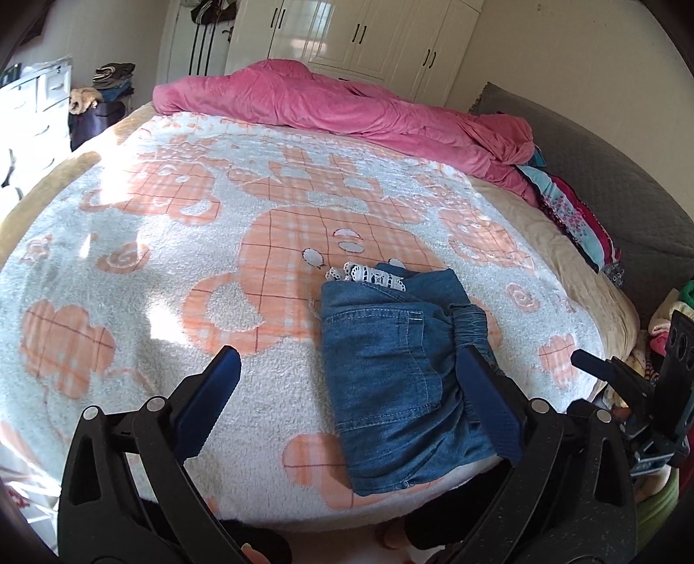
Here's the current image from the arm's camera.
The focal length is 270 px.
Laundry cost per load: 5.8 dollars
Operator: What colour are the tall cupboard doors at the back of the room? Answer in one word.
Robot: White
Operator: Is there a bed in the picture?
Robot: Yes, there is a bed in the picture.
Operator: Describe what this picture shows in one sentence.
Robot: A two-jawed gripper is held over a bed where a folded denim garment lies on a patterned blanket, with a bunched pink cover and white cupboards behind it.
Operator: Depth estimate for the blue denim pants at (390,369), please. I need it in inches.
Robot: 7.8
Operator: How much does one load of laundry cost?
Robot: One load of laundry costs 5.8 dollars.
